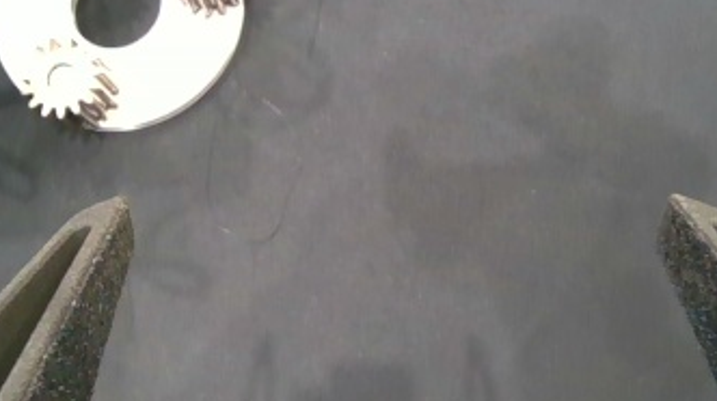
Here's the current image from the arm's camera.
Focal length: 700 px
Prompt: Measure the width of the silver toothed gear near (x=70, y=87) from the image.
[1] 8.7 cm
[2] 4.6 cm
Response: 2

